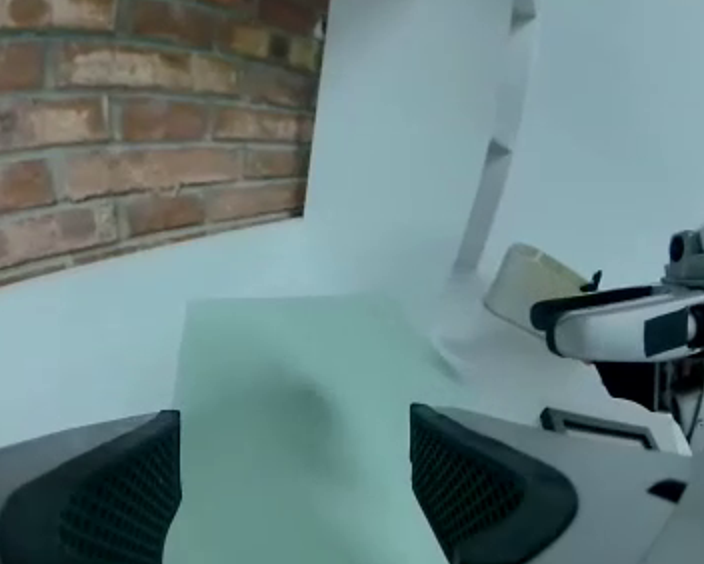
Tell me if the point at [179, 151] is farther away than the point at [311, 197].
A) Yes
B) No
B
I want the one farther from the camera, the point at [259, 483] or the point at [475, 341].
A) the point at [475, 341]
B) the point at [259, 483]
A
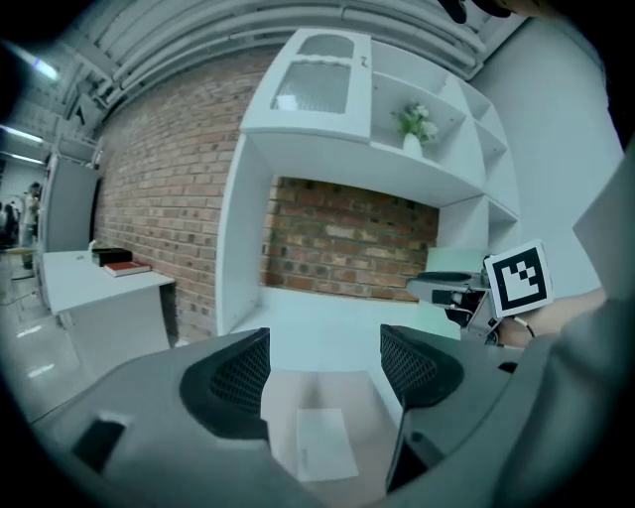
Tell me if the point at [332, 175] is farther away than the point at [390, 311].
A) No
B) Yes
A
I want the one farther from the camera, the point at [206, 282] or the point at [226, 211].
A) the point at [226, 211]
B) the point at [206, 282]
B
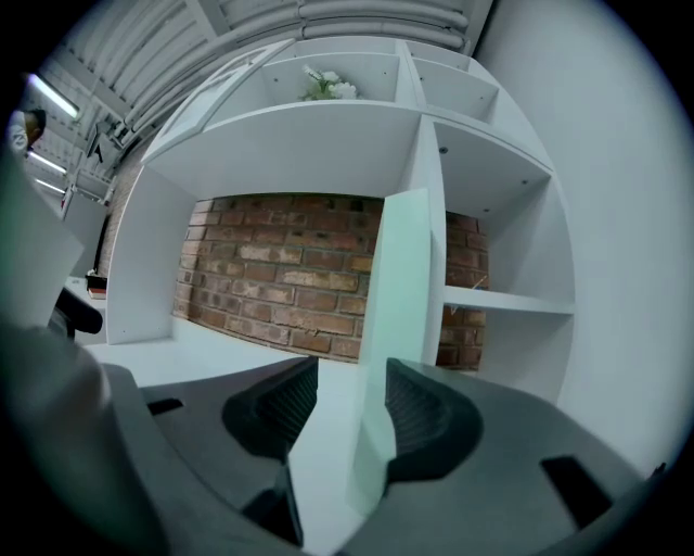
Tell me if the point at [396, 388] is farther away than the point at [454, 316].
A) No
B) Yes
A
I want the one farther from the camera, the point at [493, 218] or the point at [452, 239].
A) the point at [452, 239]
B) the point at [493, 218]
A
